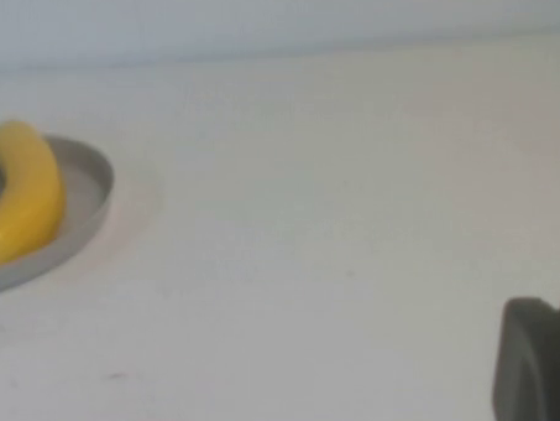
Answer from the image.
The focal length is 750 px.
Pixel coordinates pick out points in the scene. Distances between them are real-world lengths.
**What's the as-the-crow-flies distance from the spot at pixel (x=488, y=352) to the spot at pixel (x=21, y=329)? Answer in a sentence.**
In the real scene, the spot at pixel (x=488, y=352) and the spot at pixel (x=21, y=329) are separated by 242 mm, point to point.

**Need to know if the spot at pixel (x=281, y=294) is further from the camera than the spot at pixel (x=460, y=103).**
no

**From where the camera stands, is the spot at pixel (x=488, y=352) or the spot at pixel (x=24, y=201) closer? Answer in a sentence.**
Between the spot at pixel (x=24, y=201) and the spot at pixel (x=488, y=352), the nearer to the camera turns out to be the spot at pixel (x=488, y=352).

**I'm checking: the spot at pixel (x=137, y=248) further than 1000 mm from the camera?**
no

